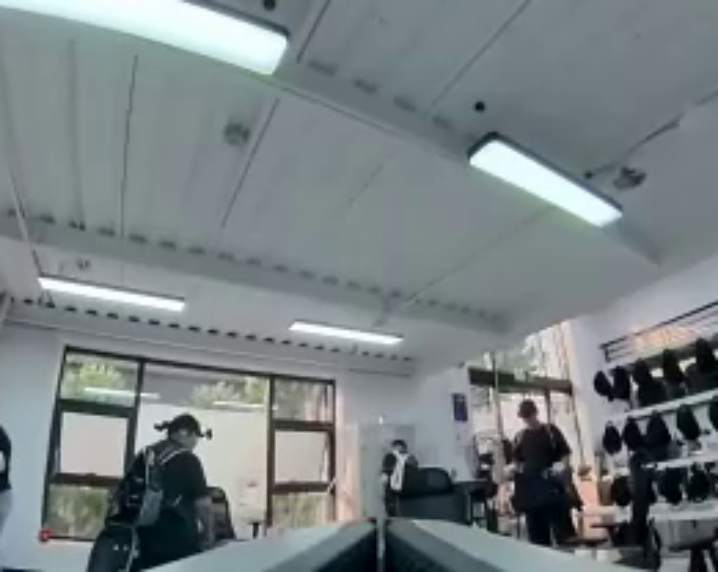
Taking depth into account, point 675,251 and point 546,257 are 1.30 m apart.
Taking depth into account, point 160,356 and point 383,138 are 3.99 m apart.
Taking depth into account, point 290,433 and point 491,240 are 3.53 m apart.
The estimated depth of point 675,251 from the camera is 3.33 m.
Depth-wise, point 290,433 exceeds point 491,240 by 1.79 m.
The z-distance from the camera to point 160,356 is 4.86 m.
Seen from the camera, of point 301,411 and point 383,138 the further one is point 301,411.
